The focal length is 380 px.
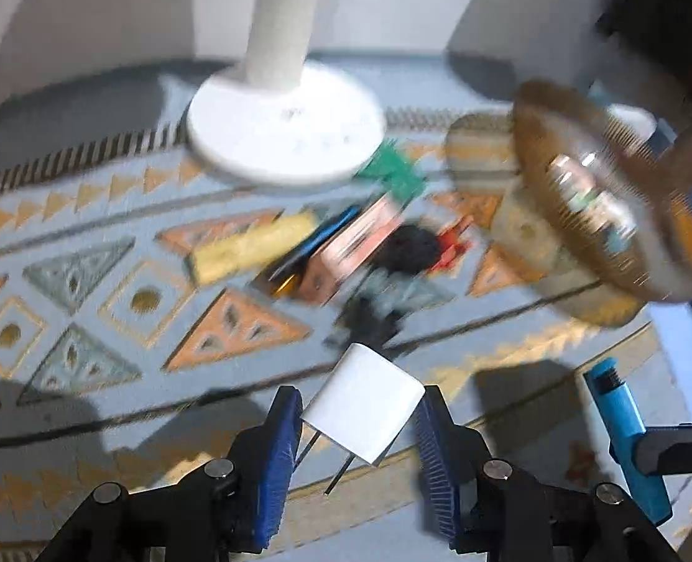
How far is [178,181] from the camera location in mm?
246

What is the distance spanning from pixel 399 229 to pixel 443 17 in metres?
0.28

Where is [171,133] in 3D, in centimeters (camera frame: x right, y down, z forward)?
(-13.8, -11.8, 26.6)

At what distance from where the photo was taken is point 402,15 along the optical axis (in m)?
0.32

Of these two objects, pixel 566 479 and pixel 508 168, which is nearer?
pixel 566 479

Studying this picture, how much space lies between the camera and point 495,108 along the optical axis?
39.7 centimetres

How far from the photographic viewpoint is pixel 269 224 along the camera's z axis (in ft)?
0.77

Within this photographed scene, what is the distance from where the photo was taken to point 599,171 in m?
0.40

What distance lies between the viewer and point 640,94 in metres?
0.49

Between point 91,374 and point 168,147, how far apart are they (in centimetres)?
17.5

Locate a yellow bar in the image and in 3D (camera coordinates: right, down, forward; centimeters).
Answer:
(252, 251), at (-5.5, -1.8, 22.1)

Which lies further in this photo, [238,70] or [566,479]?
[238,70]

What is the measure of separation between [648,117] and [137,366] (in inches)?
28.41

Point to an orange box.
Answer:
(354, 251)

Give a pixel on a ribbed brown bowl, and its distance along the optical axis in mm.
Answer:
(597, 213), 321 mm

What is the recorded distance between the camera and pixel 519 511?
2.30 inches

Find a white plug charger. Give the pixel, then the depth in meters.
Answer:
(364, 412), 0.099 meters

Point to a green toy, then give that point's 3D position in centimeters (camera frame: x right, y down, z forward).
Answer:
[392,173], at (3.4, -8.1, 27.8)

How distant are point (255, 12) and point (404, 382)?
0.28m

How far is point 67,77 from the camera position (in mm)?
251

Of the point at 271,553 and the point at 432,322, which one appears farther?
the point at 432,322

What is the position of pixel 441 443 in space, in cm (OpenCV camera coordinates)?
(2.3, 3.9, 8.5)
